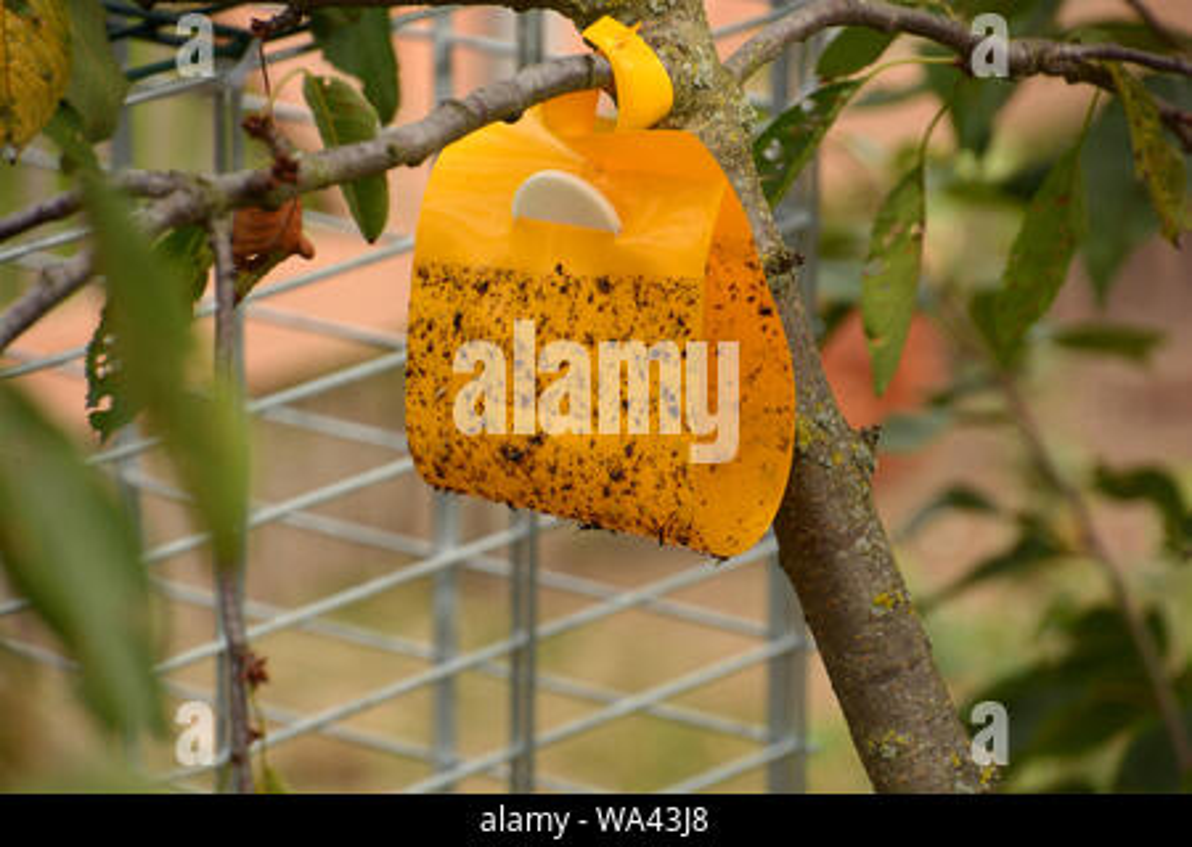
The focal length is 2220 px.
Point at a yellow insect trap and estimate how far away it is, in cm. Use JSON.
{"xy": [597, 321], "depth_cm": 69.3}
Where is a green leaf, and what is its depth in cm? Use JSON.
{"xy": [168, 369], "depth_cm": 43.2}
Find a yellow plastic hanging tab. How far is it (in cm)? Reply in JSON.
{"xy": [634, 75], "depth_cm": 67.1}
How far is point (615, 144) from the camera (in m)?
0.690
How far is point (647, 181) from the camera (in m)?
0.690
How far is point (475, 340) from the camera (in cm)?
71.7
